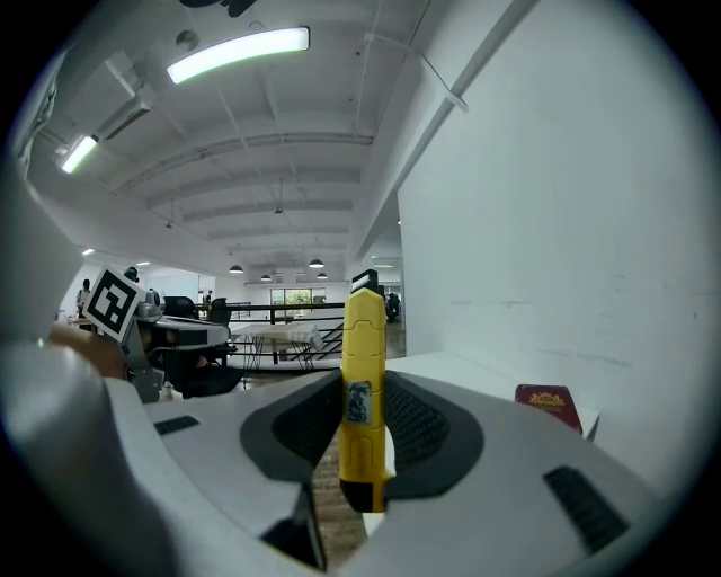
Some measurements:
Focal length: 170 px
How far away does the spot at <223, 275> sit from the point where this was shot?
1: 18.6 feet
2: 10.8 feet
3: 3.6 feet
4: 6.3 feet
1
What's the z-distance of the spot at <232, 154> from the camera?
1: 10.2 feet
2: 7.3 feet
2
the camera and the spot at <499, 201> less than 4 feet apart?
1: No
2: Yes
2
Tell me how far into the scene the spot at <355, 399> sits, measured from the camera.
1: 1.3 feet
2: 0.3 feet
3: 0.2 feet
4: 0.6 feet
2
How far back from the lens is the spot at <496, 163>?
1: 1.7 feet
2: 0.8 feet
1
How far is the spot at <223, 275> located from the spot at <232, 154>?
1: 33.3 feet
2: 16.7 feet
2
Let me know the depth of the spot at <245, 169>.
1: 4.3 feet
2: 18.2 feet
3: 37.4 feet
4: 8.8 feet
4
